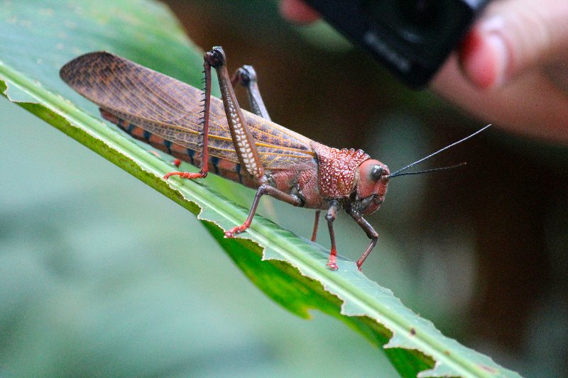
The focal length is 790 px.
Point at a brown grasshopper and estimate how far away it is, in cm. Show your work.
Position in the image: (237, 139)
Edge pixels: (67, 64), (379, 203)
Apparent span = √((379 - 67)² + (203 - 64)²) = 342 px
Actual span ≈ 10.5 cm
Depth = focal length × actual span / apparent span = 790 × 10.5 / 342 = 24.3 cm
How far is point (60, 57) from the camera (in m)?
0.236
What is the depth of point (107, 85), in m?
0.240
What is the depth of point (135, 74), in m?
0.242
